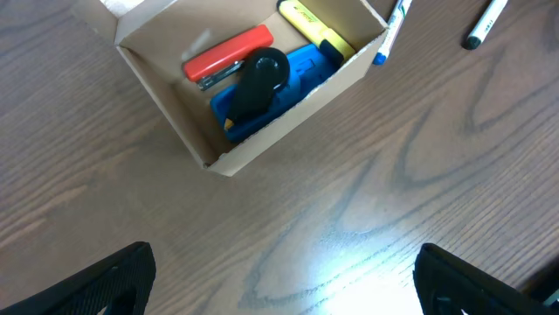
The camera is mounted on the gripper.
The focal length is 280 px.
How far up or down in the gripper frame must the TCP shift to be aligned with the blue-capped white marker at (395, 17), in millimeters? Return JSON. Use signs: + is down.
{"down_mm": -74}
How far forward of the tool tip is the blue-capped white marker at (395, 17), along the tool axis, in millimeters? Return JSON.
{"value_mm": 288}
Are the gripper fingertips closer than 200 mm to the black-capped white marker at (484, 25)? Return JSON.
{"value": false}
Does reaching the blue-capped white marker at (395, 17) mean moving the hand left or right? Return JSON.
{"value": "right"}
